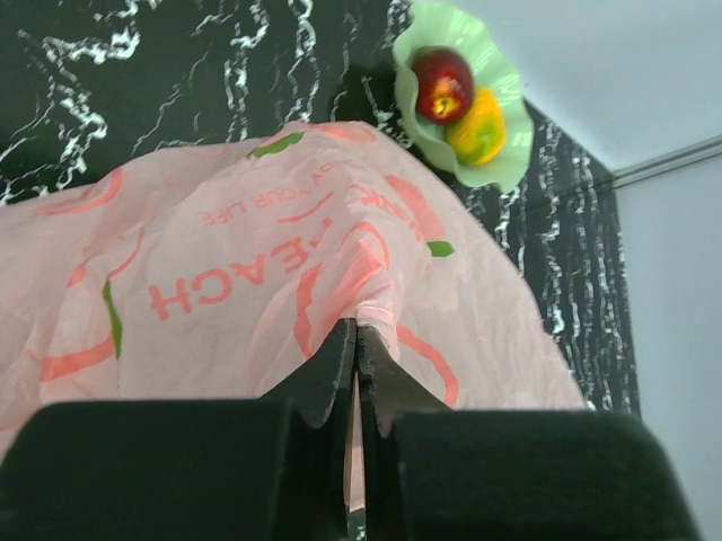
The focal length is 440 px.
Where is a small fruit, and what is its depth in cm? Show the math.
Location: (477, 138)
Opposite edges: (465, 117), (501, 147)
Span in pixels = √((501 − 465)² + (147 − 117)²) = 47 px
Real span ≈ 5.6 cm
Depth = focal length × real span ÷ span in pixels = 440 × 5.6 ÷ 47 = 52.4 cm
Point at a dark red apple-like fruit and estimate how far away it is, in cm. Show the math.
Location: (442, 70)
Opposite edges: (440, 48), (448, 123)
Span in pixels = √((448 − 440)² + (123 − 48)²) = 75 px
Real span ≈ 7.7 cm
Depth = focal length × real span ÷ span in pixels = 440 × 7.7 ÷ 75 = 45.2 cm
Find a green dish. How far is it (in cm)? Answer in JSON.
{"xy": [440, 25], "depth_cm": 50.0}
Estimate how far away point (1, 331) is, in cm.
21.8
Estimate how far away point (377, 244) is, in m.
0.17
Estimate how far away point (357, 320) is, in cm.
14.2
